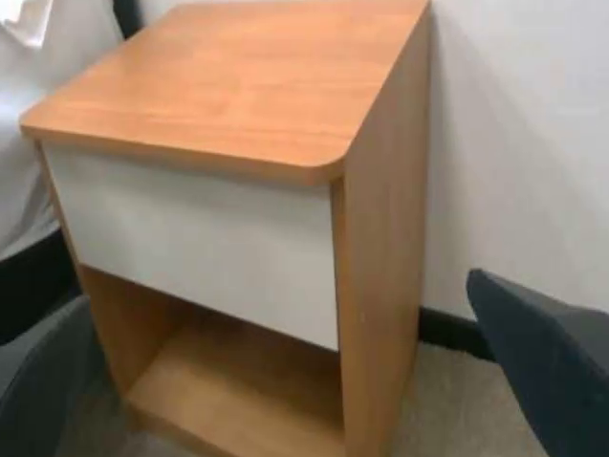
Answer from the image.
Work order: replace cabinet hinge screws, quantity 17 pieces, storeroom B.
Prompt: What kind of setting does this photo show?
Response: It shows an indoor room, with a floor and a pale wall.

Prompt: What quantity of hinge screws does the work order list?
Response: 17 pieces

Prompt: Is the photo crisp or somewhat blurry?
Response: Somewhat blurry

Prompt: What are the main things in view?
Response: Wooden nightstand, wall, floor, dark gripper fingers

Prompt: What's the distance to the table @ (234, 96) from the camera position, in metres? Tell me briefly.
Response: It's about 0.463 m away.

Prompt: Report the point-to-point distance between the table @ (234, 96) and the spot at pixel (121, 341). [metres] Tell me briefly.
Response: Roughly 0.381 m in a straight line.

